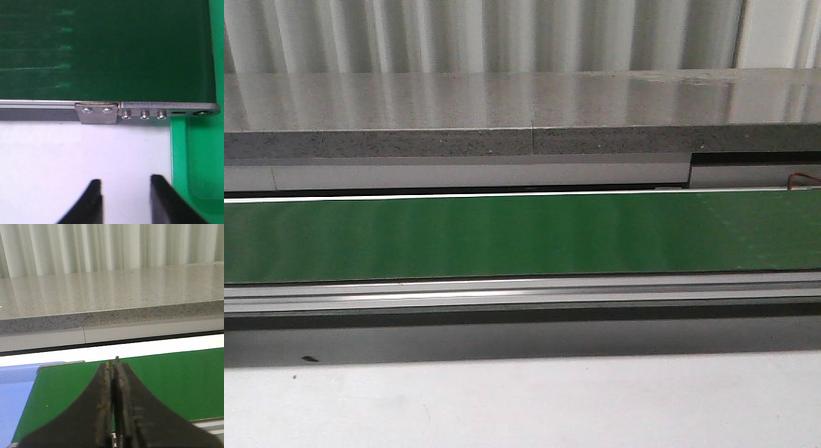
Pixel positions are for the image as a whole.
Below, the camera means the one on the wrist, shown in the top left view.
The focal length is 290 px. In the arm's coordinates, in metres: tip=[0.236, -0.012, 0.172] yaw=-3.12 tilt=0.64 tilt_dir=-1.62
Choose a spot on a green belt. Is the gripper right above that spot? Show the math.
Green belt: pixel (74, 41)
Where the gripper would land: (122, 203)
Offset right in the picture: about -0.038 m
Offset up in the picture: about 0.123 m
Picture right, in the arm's axes = (cos(yaw), sin(yaw)) = (cos(-3.12), sin(-3.12)) = (-1.000, -0.022)
Picture up, in the arm's axes = (-sin(yaw), cos(yaw)) = (0.022, -1.000)
Move = offset right * picture right + offset up * picture up = -0.038 * (-1.000, -0.022) + 0.123 * (0.022, -1.000) = (0.041, -0.122) m
Goal = tip + move = (0.236, -0.012) + (0.041, -0.122) = (0.277, -0.134) m
Distance to move = sqrt(0.041^2 + (-0.122)^2) = 0.129 m
Lined up (within 0.02 m)? 0.129 >= 0.02, so no
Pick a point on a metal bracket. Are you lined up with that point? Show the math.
Metal bracket: pixel (144, 112)
Where the gripper would land: (122, 203)
Offset right in the picture: about 0.016 m
Offset up in the picture: about 0.069 m
Picture right, in the arm's axes = (cos(yaw), sin(yaw)) = (cos(-3.12), sin(-3.12)) = (-1.000, -0.022)
Picture up, in the arm's axes = (-sin(yaw), cos(yaw)) = (0.022, -1.000)
Move = offset right * picture right + offset up * picture up = 0.016 * (-1.000, -0.022) + 0.069 * (0.022, -1.000) = (-0.014, -0.069) m
Goal = tip + move = (0.236, -0.012) + (-0.014, -0.069) = (0.222, -0.081) m
Distance to move = sqrt((-0.014)^2 + (-0.069)^2) = 0.070 m
Lined up (within 0.02 m)? 0.070 >= 0.02, so no
